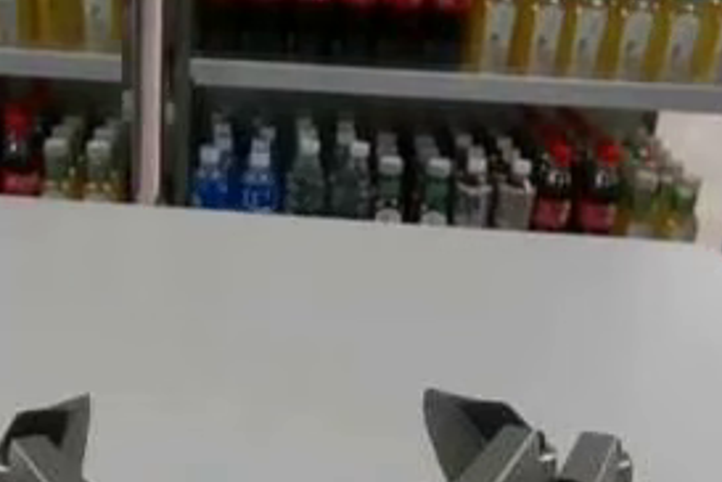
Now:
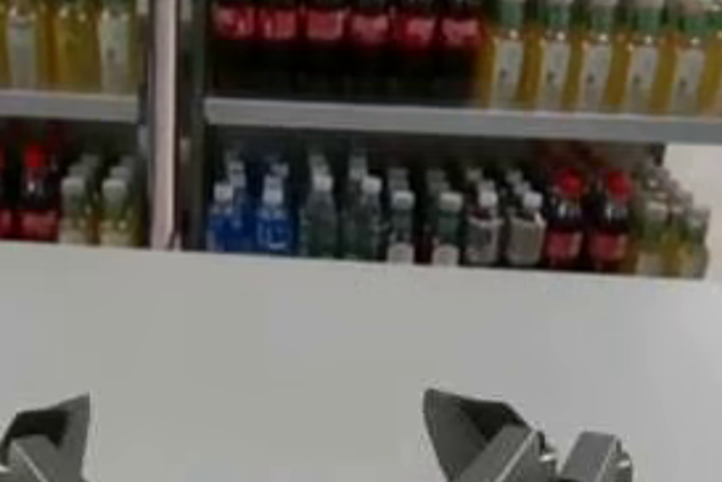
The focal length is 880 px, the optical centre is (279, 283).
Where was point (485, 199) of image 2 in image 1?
[474, 166]
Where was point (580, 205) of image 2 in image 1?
[570, 173]
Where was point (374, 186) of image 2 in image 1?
[362, 150]
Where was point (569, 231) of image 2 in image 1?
[559, 199]
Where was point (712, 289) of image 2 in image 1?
[706, 254]
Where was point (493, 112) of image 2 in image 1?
[483, 77]
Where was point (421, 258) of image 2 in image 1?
[410, 220]
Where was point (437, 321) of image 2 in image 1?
[417, 280]
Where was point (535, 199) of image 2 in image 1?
[525, 166]
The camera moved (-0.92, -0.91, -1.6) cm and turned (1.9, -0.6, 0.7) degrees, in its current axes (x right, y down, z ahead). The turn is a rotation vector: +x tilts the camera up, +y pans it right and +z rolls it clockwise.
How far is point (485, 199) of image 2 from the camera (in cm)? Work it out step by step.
In image 1: (474, 166)
Lens distortion: small
Without the rotation = (474, 166) rotated by (-1.9, 0.6, -0.7) degrees = (482, 193)
Shift in y = 193 - 199 = -6 px, too small to triangulate
Depth by eye: about 143.6 cm
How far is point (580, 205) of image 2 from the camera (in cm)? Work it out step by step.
In image 1: (570, 173)
Lens distortion: small
Without the rotation = (570, 173) rotated by (-1.9, 0.6, -0.7) degrees = (578, 199)
Shift in y = 199 - 205 = -6 px, too small to triangulate
Depth by eye: about 143.7 cm
